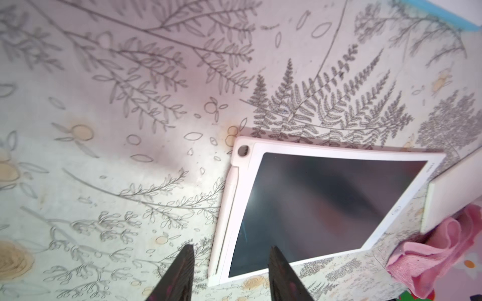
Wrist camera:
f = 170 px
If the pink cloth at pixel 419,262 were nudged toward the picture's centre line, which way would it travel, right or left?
Left.
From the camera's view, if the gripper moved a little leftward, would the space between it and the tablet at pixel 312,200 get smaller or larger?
Larger.
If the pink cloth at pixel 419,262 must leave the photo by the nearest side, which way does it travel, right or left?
Right.
